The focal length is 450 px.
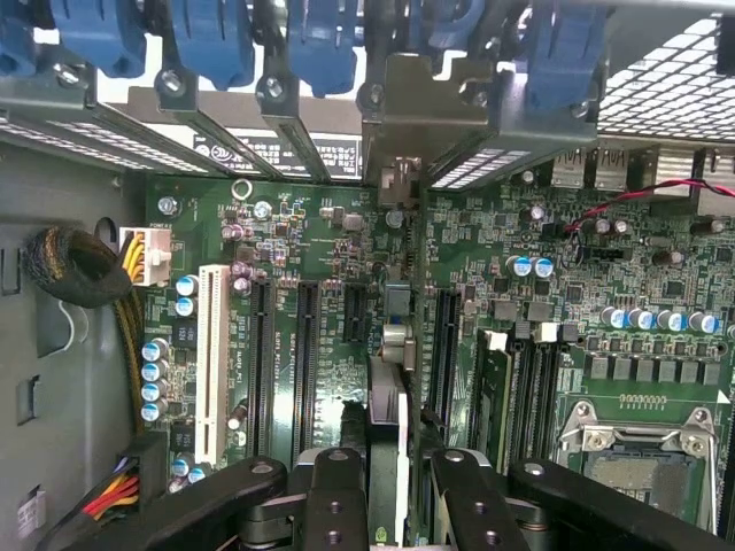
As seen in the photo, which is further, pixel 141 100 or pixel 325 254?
pixel 325 254

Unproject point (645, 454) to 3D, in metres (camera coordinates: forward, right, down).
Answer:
(0.209, 0.131, 0.081)

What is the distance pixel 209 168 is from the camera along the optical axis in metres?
0.175

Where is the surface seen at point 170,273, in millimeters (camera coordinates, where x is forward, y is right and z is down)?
(200, -87, -3)

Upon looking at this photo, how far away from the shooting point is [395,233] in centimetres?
20.1

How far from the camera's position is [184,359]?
0.204 metres

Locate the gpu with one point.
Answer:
(388,395)

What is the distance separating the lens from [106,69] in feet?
0.269

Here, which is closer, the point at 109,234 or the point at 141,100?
the point at 141,100

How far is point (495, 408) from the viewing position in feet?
0.635

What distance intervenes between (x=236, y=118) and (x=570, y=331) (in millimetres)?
157

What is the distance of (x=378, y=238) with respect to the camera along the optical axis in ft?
0.660

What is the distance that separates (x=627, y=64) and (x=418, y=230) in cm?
10.0

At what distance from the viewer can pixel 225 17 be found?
7.5cm

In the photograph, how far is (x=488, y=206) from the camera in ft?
0.658

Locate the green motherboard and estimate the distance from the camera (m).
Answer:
[298, 229], 0.200 m

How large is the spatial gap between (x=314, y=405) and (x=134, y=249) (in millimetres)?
101

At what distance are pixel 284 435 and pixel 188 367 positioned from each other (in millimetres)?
53
